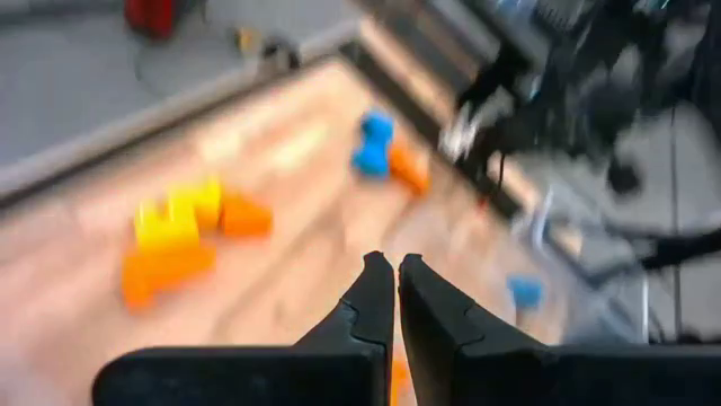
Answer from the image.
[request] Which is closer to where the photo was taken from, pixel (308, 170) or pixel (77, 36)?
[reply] pixel (308, 170)
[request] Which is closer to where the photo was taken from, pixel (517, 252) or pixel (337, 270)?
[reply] pixel (337, 270)
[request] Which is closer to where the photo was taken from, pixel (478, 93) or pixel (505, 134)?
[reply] pixel (505, 134)
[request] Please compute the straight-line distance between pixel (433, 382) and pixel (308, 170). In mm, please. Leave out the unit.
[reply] 548
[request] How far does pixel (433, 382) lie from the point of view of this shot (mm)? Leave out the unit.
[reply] 71
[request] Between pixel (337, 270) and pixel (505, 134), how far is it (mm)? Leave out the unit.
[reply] 390
